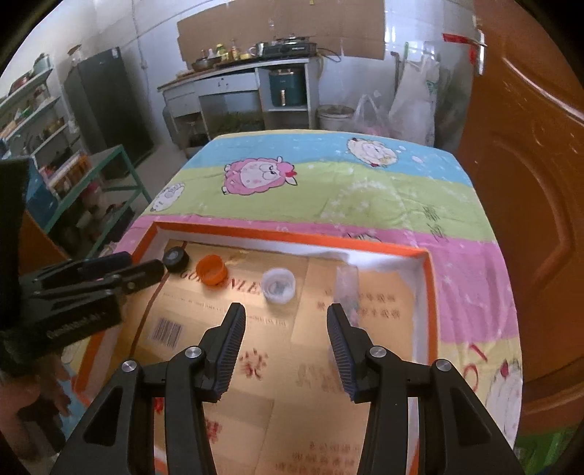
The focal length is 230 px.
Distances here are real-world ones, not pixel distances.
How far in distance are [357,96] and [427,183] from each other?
1.62 m

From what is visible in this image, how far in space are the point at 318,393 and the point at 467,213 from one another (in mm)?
298

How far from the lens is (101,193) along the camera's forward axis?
4.604 feet

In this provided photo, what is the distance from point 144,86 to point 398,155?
2756 mm

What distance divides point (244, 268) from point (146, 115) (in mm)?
2831

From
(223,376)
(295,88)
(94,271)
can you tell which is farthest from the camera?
(295,88)

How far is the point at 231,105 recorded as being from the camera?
5.180 ft

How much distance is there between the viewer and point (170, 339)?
0.579 ft

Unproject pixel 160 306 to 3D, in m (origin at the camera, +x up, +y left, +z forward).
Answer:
(-0.057, 0.131, 0.199)

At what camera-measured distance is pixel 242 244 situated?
0.23m

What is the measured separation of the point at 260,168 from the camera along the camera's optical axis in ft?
1.11

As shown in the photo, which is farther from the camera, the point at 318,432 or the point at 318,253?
the point at 318,253

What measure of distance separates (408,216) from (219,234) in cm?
22.0

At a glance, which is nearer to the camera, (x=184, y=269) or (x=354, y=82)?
(x=184, y=269)

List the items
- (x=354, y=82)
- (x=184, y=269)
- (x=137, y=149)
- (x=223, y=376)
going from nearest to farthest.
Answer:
(x=223, y=376), (x=184, y=269), (x=354, y=82), (x=137, y=149)

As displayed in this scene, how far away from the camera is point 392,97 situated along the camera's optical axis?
1.31 meters

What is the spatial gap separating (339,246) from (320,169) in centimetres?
16.8

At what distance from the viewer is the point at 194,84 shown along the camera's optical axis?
120.2cm

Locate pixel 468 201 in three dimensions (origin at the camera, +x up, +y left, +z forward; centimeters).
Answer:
(7.5, -27.6, 25.6)

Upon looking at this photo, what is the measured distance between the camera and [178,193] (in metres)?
0.33

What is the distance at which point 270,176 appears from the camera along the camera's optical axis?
0.32 metres

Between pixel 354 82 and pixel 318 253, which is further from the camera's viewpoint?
pixel 354 82

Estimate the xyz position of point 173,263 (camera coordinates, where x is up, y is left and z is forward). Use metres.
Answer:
(-0.014, 0.122, 0.219)
